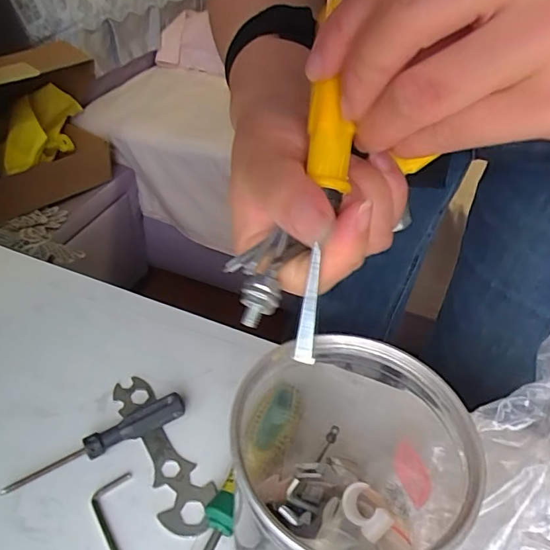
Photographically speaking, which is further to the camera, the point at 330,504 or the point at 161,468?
the point at 161,468

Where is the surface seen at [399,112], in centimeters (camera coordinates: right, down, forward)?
(3.7, -4.9, 15.0)

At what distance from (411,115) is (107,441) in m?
0.289

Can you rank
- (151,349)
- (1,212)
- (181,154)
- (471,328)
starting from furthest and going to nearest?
(181,154)
(1,212)
(471,328)
(151,349)

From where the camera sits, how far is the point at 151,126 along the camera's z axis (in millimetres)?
1099

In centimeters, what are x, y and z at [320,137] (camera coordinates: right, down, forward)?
(1.6, -5.0, 17.9)

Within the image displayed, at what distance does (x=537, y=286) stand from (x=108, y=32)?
1.082m

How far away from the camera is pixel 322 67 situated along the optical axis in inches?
6.70

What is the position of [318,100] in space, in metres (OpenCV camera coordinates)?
(0.015, -0.064, 0.182)

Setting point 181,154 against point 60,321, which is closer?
point 60,321

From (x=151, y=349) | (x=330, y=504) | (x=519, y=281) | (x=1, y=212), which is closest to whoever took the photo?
(x=330, y=504)

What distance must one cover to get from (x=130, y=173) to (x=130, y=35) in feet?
1.197

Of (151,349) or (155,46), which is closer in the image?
(151,349)

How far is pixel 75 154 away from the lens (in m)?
0.993

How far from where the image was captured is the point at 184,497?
1.042 feet

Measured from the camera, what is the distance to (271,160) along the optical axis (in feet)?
0.620

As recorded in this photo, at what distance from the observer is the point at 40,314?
42.0 centimetres

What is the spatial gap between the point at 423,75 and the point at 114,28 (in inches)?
47.27

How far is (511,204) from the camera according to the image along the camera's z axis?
1.437 feet

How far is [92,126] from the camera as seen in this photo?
3.474 ft

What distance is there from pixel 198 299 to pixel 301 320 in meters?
1.166

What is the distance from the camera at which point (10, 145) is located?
2.801 ft

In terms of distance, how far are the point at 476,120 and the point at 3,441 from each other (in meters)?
0.360
